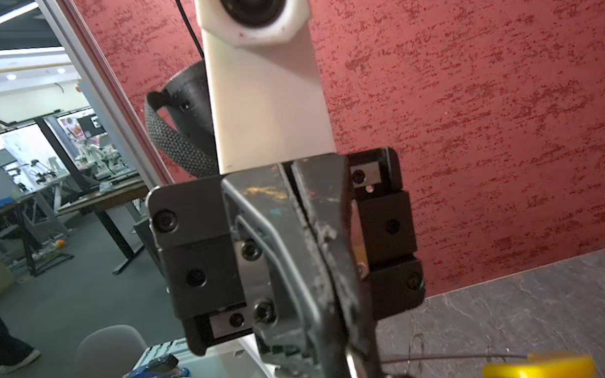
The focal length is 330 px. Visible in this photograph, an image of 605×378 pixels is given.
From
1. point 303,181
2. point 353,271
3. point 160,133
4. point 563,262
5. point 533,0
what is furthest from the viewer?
point 563,262

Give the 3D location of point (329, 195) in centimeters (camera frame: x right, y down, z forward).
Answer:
(0.8, 0.2, 9.7)

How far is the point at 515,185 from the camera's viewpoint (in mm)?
591

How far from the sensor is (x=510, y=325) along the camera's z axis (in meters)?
0.512

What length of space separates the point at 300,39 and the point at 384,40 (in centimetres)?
46.9

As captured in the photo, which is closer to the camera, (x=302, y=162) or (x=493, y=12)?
(x=302, y=162)

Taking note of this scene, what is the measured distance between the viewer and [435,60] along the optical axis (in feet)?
1.768

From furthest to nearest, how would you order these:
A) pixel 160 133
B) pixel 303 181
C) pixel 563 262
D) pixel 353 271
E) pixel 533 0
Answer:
pixel 563 262 → pixel 533 0 → pixel 160 133 → pixel 303 181 → pixel 353 271

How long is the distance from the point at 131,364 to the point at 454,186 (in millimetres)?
967

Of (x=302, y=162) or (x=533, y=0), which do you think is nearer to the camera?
(x=302, y=162)

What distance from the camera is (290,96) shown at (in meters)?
0.138

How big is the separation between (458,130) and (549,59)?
0.179m

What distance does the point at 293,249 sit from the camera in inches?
3.01

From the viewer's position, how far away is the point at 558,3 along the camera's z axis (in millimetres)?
478

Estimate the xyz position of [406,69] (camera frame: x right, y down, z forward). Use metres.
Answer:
(0.178, -0.188, 0.552)

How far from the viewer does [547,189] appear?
0.583m

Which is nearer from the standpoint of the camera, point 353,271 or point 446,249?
point 353,271

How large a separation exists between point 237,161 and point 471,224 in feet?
2.022

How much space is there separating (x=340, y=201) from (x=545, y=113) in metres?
0.624

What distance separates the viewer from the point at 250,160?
0.147 metres

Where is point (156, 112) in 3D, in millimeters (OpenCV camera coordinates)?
(-80, -40, 212)

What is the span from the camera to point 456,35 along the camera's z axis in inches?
20.48
